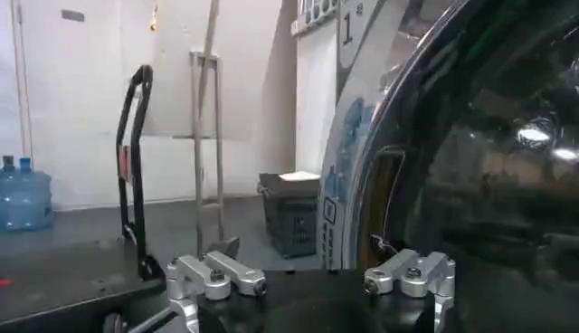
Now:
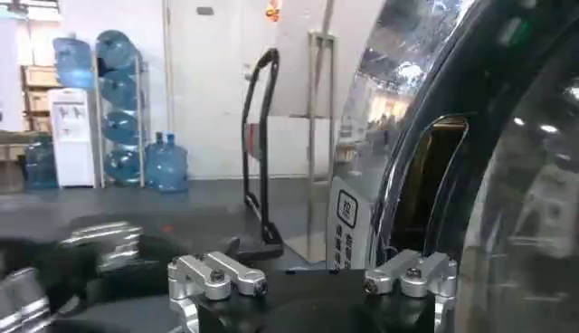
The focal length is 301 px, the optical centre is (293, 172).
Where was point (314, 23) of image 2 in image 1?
[195, 43]
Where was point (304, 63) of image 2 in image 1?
[186, 83]
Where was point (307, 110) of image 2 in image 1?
[192, 131]
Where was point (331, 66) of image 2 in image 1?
[216, 87]
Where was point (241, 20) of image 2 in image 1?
[120, 31]
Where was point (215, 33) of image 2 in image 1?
[88, 42]
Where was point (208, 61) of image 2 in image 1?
[79, 73]
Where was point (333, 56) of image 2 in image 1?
[217, 77]
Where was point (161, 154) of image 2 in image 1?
[10, 182]
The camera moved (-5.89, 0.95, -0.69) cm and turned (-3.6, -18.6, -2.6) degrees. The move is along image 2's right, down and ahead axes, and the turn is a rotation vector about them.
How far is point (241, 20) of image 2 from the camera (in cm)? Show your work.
Match in image 1: (120, 31)
Lens distortion: small
Corrected for the turn = (120, 31) rotated by (3.6, 18.6, 2.6) degrees = (236, 20)
Disparity in x = 236 - 241 = -5 px, too small to triangulate
Depth ≈ 297.2 cm
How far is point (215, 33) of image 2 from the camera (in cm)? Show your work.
Match in image 1: (88, 42)
Lens distortion: small
Corrected for the turn = (88, 42) rotated by (3.6, 18.6, 2.6) degrees = (211, 33)
Disparity in x = 211 - 215 = -4 px, too small to triangulate
Depth ≈ 294.6 cm
